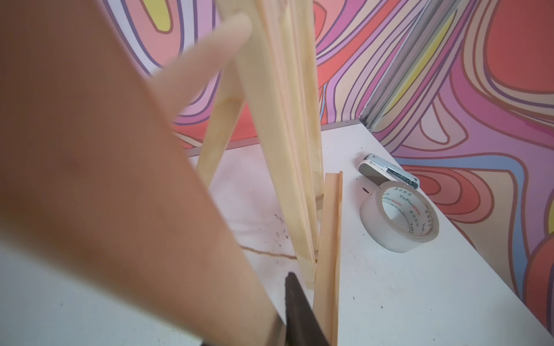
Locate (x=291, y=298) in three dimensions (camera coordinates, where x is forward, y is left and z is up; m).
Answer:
(0.075, -0.009, -0.046)

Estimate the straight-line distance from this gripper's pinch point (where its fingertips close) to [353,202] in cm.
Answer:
29.7

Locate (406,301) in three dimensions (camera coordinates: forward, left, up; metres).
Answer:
(0.268, -0.194, -0.166)

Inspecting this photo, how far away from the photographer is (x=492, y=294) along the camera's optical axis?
0.288m

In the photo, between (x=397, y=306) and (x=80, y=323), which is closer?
(x=80, y=323)

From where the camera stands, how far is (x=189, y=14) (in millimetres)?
251

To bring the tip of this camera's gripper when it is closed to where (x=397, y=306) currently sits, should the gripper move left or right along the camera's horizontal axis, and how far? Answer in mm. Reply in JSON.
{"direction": "right", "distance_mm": 176}

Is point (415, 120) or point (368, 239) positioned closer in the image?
point (368, 239)

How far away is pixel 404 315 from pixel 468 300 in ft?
0.359

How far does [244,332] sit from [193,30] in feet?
1.053

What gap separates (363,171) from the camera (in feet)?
1.262

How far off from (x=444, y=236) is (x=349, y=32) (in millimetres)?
372

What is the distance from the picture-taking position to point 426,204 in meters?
0.312

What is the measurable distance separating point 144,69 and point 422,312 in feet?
1.640

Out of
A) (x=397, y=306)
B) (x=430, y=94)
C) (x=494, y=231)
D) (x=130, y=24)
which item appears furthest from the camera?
(x=430, y=94)

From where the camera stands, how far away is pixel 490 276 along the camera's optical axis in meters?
0.303

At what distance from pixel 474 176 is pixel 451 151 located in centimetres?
5.5

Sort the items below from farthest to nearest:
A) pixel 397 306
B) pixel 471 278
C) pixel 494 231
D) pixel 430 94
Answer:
pixel 430 94 > pixel 494 231 > pixel 471 278 > pixel 397 306

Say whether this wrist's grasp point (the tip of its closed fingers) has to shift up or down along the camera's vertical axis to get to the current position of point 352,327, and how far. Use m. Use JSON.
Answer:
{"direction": "down", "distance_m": 0.131}

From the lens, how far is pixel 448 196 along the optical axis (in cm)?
39.4

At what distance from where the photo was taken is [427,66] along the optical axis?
15.18 inches

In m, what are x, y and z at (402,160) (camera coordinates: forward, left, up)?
(0.473, -0.331, 0.028)

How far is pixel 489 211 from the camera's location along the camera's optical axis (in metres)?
0.338

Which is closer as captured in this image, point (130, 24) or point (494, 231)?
point (130, 24)

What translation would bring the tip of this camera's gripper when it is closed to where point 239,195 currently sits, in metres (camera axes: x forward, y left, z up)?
(0.231, 0.047, 0.015)

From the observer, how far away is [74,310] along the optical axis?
0.715ft

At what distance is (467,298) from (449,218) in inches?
6.56
